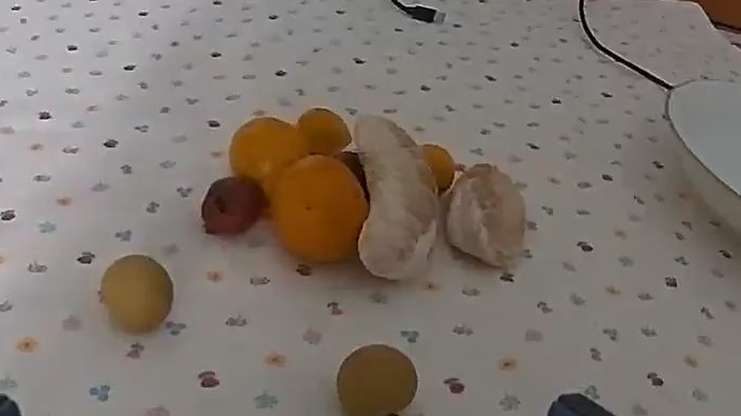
[request] Estimate the small yellow-green round fruit at pixel x=133, y=287's real width, not how big it looks in the image. Reply in plain English.
[reply] The estimated width of the small yellow-green round fruit at pixel x=133, y=287 is 0.026 meters.
[request] distance camera the small yellow-green round fruit at pixel x=133, y=287
Reply in plain English.
[reply] The small yellow-green round fruit at pixel x=133, y=287 lies at roughly 0.280 meters from the camera.
